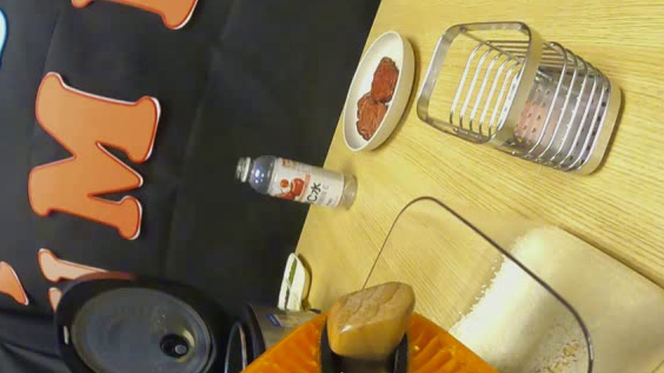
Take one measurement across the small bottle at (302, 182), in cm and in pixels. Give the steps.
Physical size ≈ 18.0 cm
Opposite edges: (237, 169), (355, 193)
Size in the image = sqrt((355 - 237)^2 + (193 - 169)^2) = 120 px
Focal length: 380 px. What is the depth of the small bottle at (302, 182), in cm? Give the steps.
Depth = focal length * physical size / size in the image = 380 * 18.0 / 120 = 57.0 cm
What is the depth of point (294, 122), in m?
0.755
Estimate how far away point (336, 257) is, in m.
0.597
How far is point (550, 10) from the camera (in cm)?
27.3
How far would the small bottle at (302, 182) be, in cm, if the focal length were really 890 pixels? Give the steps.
Depth = focal length * physical size / size in the image = 890 * 18.0 / 120 = 133.5 cm
